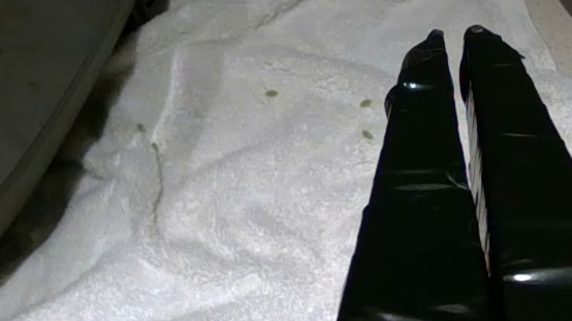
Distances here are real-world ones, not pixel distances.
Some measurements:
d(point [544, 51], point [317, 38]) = 15.9 cm
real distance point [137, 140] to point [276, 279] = 12.6 cm
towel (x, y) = [326, 142]
